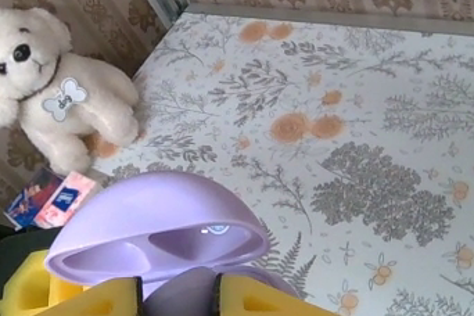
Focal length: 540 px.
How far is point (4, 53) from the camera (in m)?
0.610
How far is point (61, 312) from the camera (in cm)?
7.7
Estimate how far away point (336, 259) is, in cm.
45.9
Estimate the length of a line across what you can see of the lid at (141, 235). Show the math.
Actual size ≈ 4.3 cm
Edge pixels: (48, 266), (243, 202)
Size in the image = √((243 − 48)² + (266 − 202)²) = 205 px
